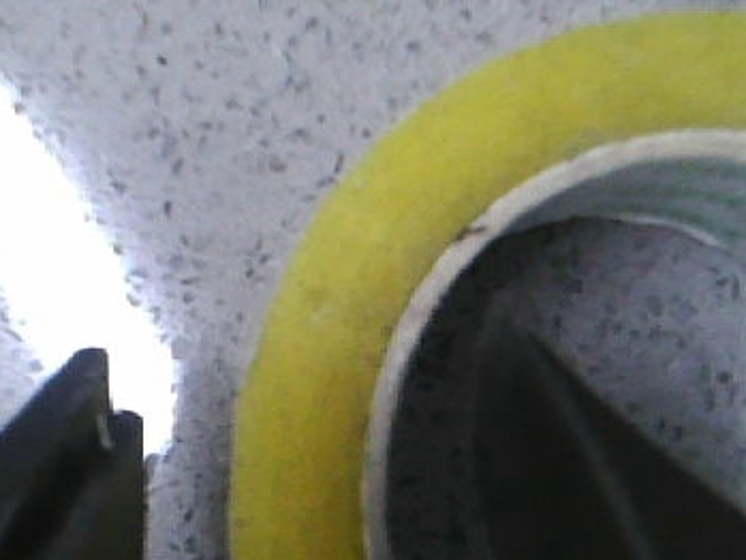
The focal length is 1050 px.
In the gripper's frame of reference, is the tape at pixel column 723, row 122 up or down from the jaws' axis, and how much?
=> 2.8 centimeters up
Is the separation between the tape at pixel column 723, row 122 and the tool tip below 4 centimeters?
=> no
